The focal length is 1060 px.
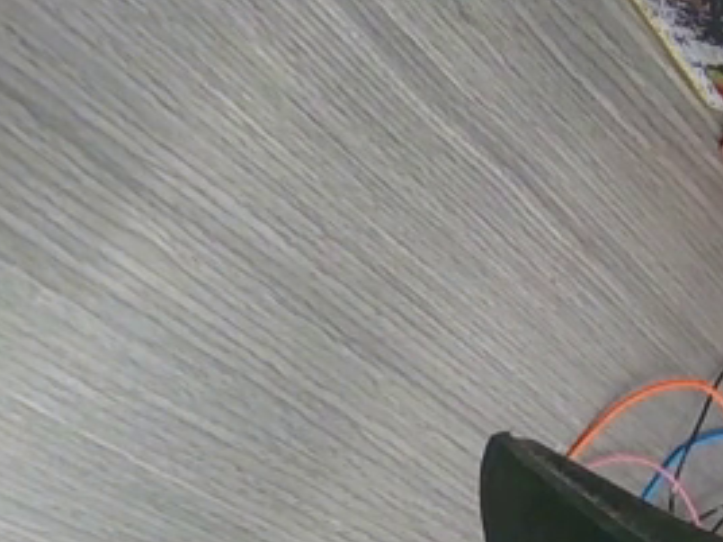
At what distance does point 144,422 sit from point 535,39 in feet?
0.482

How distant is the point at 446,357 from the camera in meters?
0.314

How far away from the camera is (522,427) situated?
340 millimetres

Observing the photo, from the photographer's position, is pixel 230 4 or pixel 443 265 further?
pixel 443 265

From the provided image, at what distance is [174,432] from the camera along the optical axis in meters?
0.268

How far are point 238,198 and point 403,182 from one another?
4.9 centimetres

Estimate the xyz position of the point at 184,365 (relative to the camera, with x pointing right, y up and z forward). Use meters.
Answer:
(-0.045, -0.024, 0.264)

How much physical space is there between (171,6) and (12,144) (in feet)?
0.155

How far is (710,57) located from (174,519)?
0.197 m

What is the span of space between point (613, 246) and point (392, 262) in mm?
83

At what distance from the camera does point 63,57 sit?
0.739 ft

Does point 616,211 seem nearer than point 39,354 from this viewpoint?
No

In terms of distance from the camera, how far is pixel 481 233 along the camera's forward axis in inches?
12.09

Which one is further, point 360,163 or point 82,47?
point 360,163

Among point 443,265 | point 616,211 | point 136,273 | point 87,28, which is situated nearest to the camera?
point 87,28

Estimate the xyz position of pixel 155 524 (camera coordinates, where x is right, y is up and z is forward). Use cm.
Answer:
(-5.5, -6.7, 27.3)

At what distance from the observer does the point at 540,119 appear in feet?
1.011

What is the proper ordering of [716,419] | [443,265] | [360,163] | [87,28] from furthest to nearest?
[716,419]
[443,265]
[360,163]
[87,28]

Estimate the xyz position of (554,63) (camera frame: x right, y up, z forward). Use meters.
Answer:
(0.052, 0.057, 0.305)

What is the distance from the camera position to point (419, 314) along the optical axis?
303 millimetres

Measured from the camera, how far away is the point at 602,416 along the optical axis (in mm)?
360

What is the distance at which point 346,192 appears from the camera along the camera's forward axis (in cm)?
27.7

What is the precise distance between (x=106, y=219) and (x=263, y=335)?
0.055 meters
